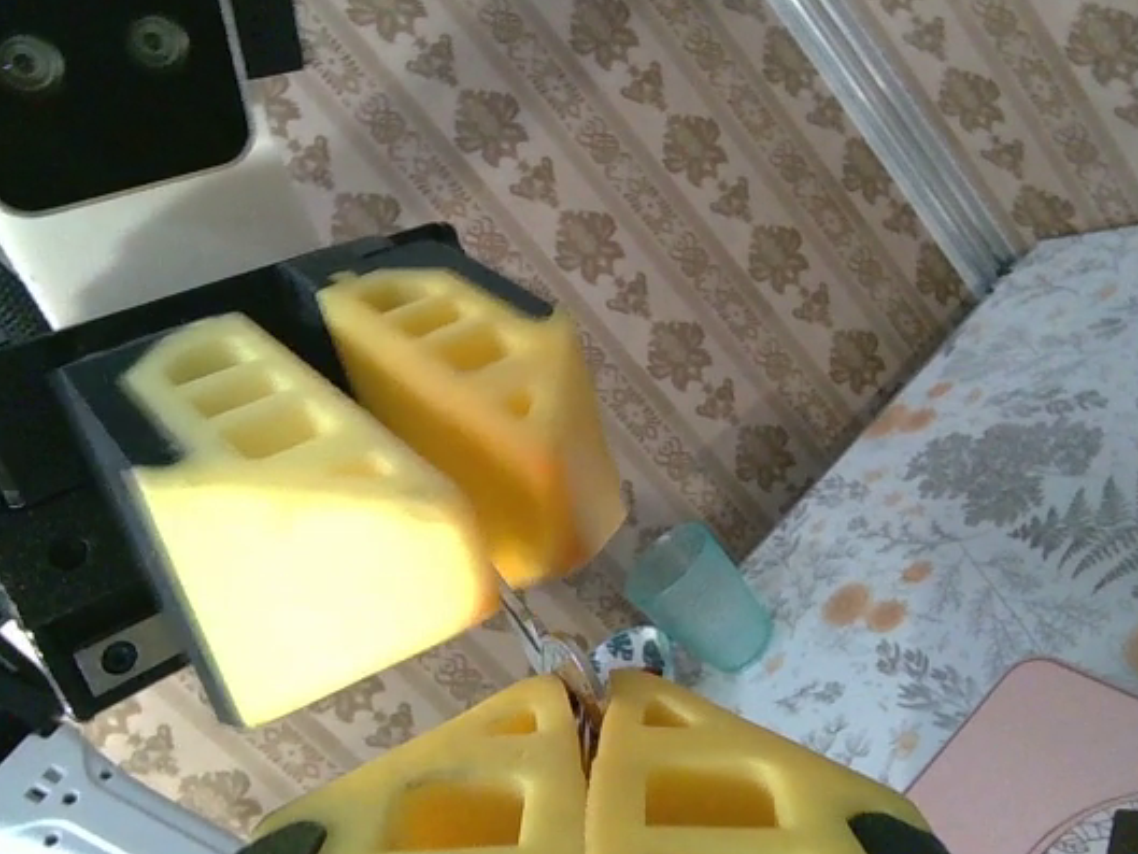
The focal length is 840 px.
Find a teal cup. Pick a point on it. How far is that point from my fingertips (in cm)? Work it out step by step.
Where the fingertips would meet: at (584, 723), depth ~ 9.3 cm
Teal cup: at (685, 581), depth ~ 59.2 cm
Ahead = object depth - fingertip depth = 59.2 - 9.3 = 49.9 cm
Right of the fingertips ~ 7.7 cm
Down from the fingertips ~ 9.0 cm
Total distance = sqrt(ahead**2 + right**2 + down**2) = sqrt(49.9**2 + 7.7**2 + 9.0**2) = 51.3 cm
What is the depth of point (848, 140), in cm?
84.2
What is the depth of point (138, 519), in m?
0.089
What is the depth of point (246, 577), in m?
0.086
